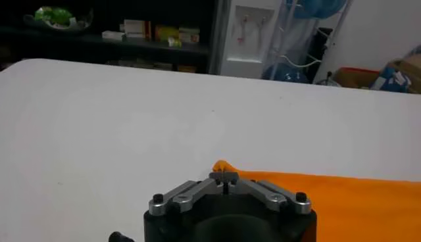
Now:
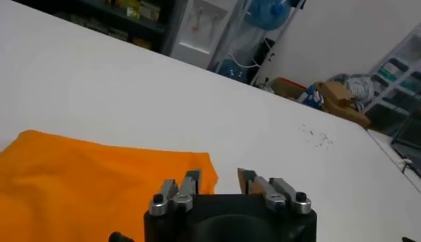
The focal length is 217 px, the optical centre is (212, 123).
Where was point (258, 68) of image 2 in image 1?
[319, 63]
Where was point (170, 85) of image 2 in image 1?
[281, 121]
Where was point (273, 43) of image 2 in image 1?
[330, 31]
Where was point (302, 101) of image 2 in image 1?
[380, 88]
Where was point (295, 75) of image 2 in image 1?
[361, 60]
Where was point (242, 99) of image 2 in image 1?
[377, 114]
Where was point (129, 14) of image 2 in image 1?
[171, 44]
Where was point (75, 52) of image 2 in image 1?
[148, 106]
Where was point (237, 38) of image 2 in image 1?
[284, 37]
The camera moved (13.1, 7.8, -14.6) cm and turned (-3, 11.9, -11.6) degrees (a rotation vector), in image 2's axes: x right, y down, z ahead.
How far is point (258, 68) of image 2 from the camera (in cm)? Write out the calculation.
Same point in image 1: (319, 63)
Lens distortion: small
Corrected for the turn = (319, 63) rotated by (3, -11.9, 11.6) degrees = (279, 73)
Parallax in x = 279 - 258 = 21 px
Pixels from centre = 279 - 212 = 67 px
Depth = (focal length · move right - pixels from centre · move ahead) / parallax = (217 · 13.1 - 67 · (-14.6)) / 21 = (2842.7 - (-978.2)) / 21 = 3820.9 / 21 = 181.9 cm
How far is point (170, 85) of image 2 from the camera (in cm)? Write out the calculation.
Same point in image 1: (281, 121)
Lens distortion: small
Corrected for the turn = (281, 121) rotated by (3, -11.9, 11.6) degrees = (234, 119)
Parallax in x = 234 - 170 = 64 px
Pixels from centre = 234 - 212 = 22 px
Depth = (focal length · move right - pixels from centre · move ahead) / parallax = (217 · 13.1 - 22 · (-14.6)) / 64 = (2842.7 - (-321.2)) / 64 = 3163.9 / 64 = 49.4 cm
